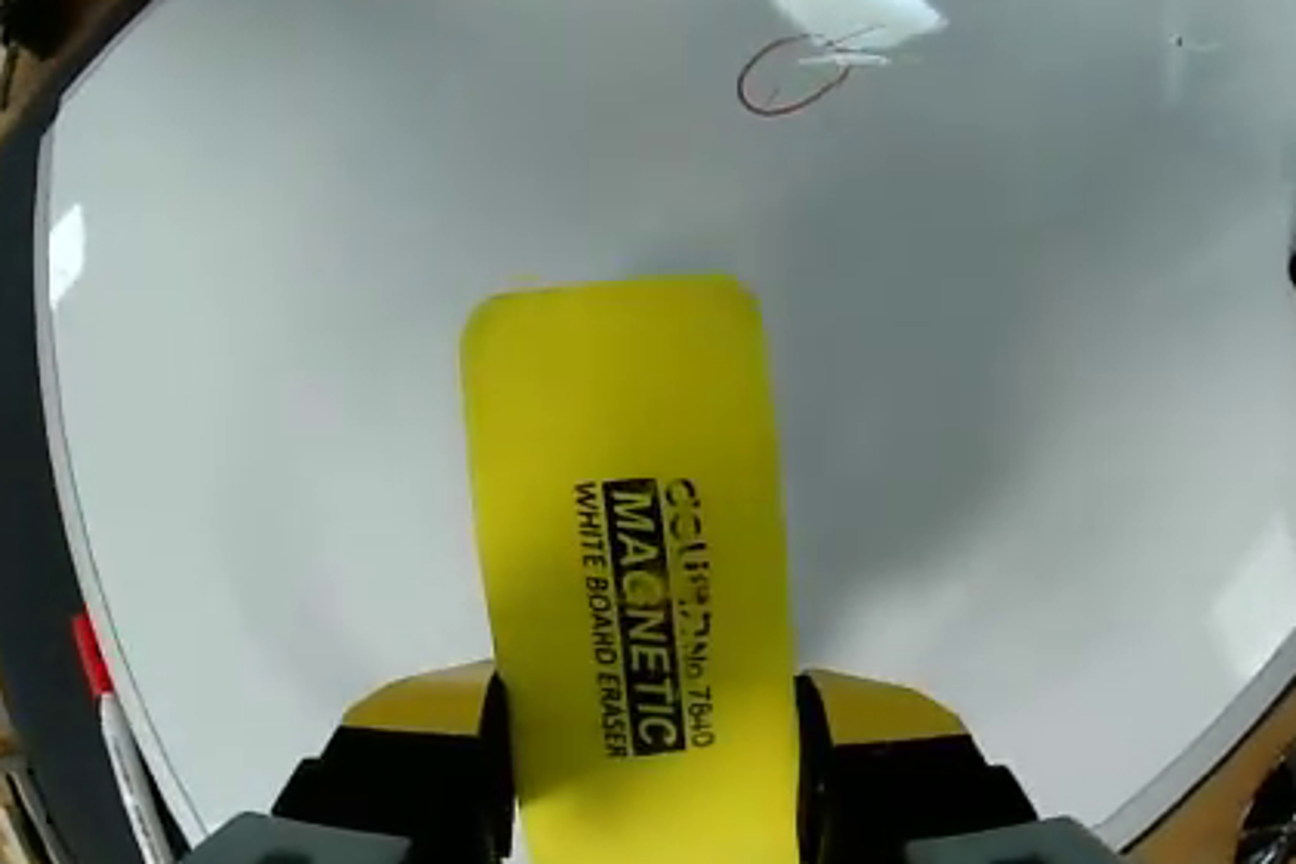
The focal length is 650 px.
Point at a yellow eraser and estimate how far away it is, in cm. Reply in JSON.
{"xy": [621, 411], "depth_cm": 9.7}
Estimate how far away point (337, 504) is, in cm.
18.4
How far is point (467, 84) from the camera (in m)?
0.20
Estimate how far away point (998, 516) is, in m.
0.16
